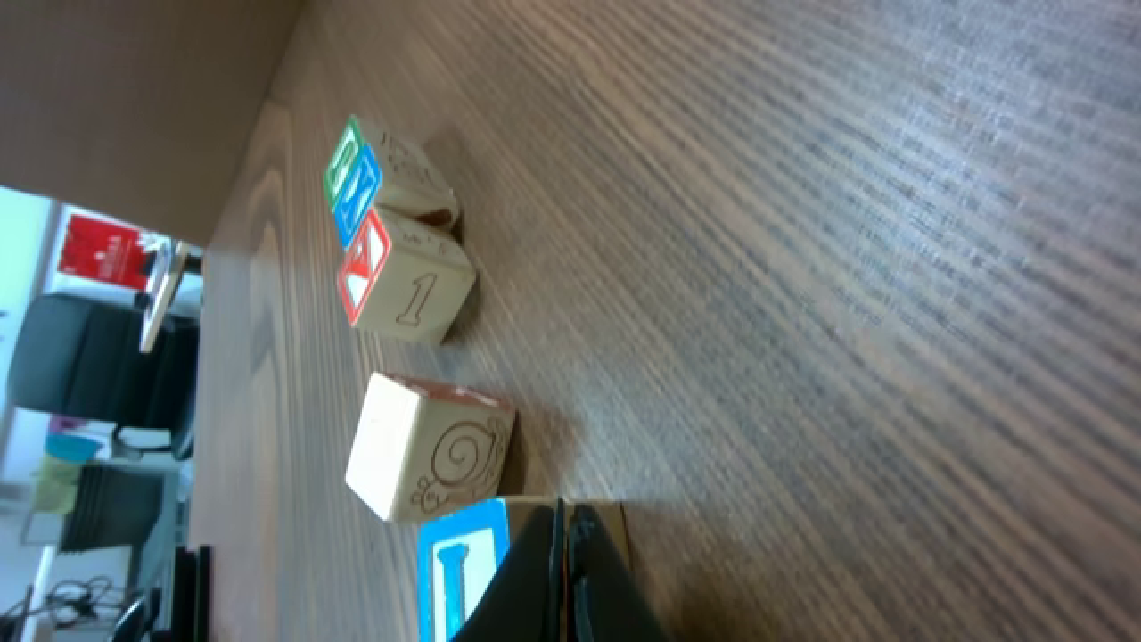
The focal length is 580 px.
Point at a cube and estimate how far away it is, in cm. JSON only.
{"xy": [434, 427], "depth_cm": 13.4}
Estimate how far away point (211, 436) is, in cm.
42.1
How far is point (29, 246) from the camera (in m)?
1.891
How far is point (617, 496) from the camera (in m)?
0.121
